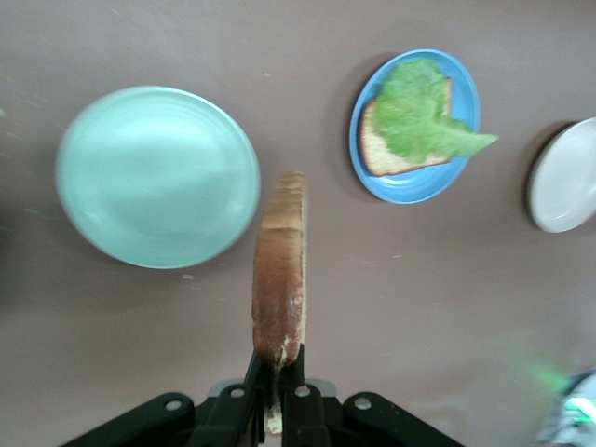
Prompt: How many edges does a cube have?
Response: Twelve edges

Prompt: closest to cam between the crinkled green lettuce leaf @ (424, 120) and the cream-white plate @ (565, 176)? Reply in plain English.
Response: The crinkled green lettuce leaf is nearer the lens.

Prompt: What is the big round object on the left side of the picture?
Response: A pale turquoise plate

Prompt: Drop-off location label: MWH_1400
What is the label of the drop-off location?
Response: The drop-off location is labelled MWH_1400.

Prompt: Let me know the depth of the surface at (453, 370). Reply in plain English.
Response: That's 0.721 m.

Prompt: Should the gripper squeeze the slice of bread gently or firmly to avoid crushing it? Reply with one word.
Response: Gently

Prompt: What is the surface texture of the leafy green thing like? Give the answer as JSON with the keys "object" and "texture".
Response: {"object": "leafy green", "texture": "crinkled"}

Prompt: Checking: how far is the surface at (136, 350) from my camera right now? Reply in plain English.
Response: It's roughly 0.469 m from the lens.

